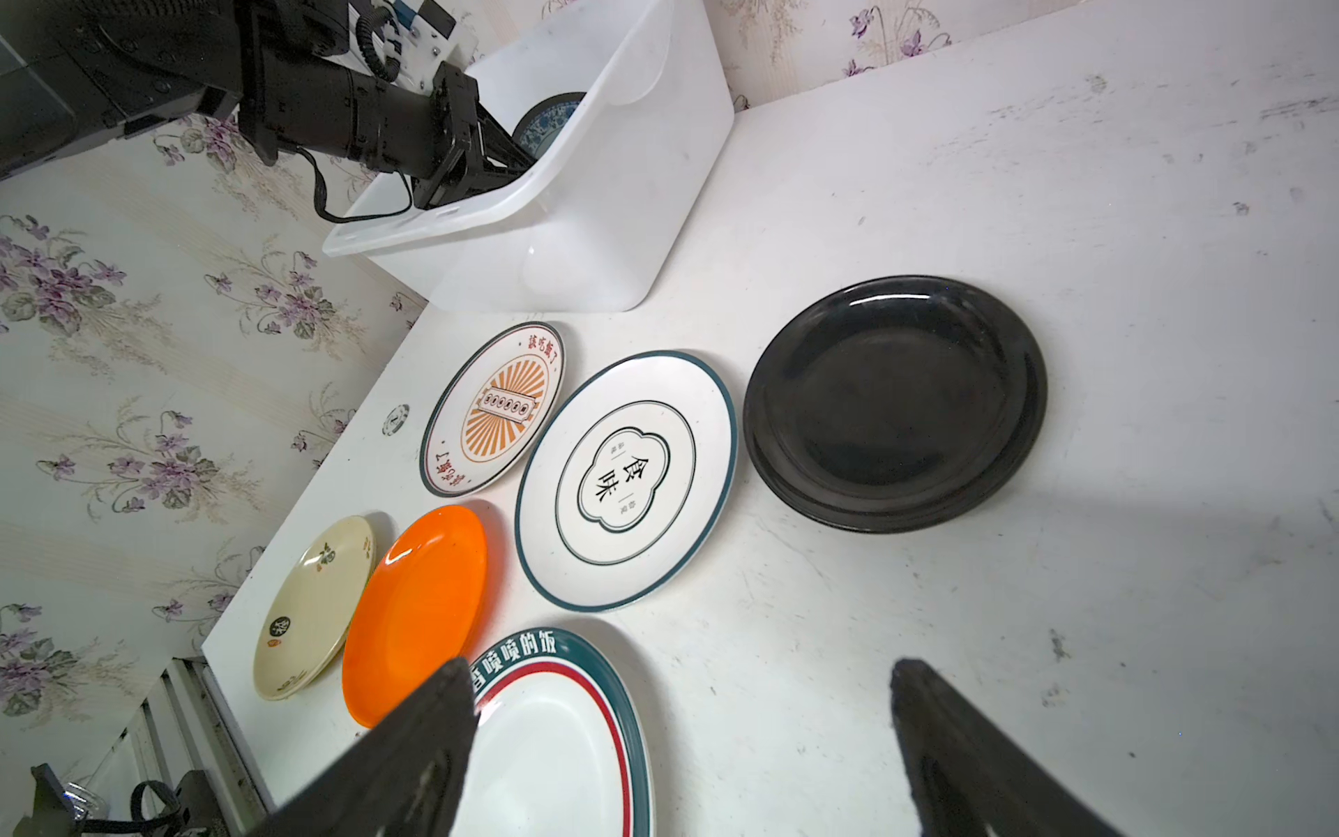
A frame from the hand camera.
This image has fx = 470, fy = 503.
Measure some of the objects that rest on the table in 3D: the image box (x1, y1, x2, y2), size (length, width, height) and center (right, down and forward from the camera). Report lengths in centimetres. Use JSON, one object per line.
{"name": "black plate", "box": [743, 276, 1047, 533], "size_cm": [14.5, 14.1, 1.8], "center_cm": [11.6, -1.0, 25.8]}

